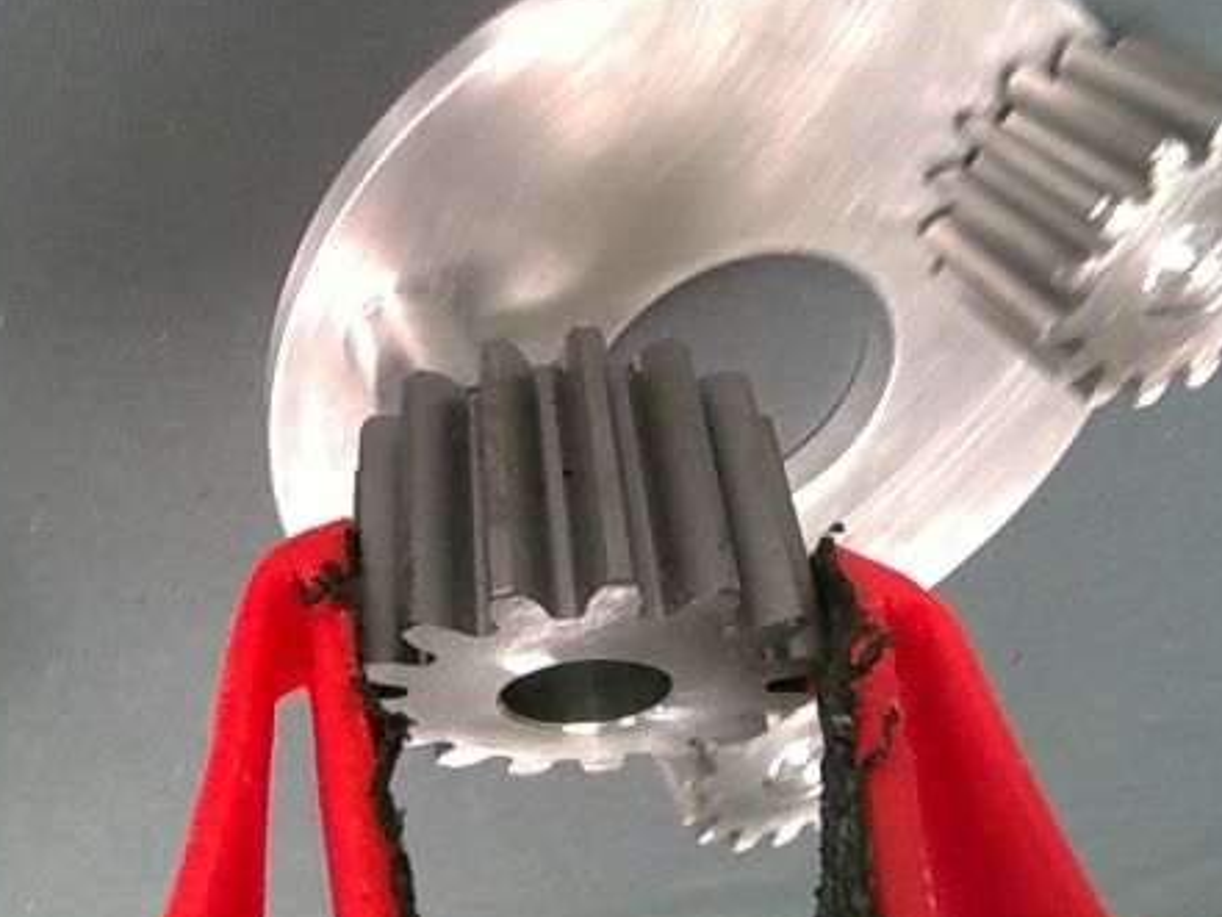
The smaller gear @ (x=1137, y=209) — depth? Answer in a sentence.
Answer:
The picture puts the smaller gear @ (x=1137, y=209) at a depth of 123 millimetres.
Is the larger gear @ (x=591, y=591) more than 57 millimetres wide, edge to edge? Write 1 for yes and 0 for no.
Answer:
0
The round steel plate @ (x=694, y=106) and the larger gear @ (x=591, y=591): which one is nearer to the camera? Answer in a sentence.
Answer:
Checking the round steel plate @ (x=694, y=106) against the larger gear @ (x=591, y=591), the one with less depth is the larger gear.
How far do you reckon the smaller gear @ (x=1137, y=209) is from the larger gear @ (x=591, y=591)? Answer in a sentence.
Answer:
The distance separating the smaller gear @ (x=1137, y=209) and the larger gear @ (x=591, y=591) is roughly 86 millimetres.
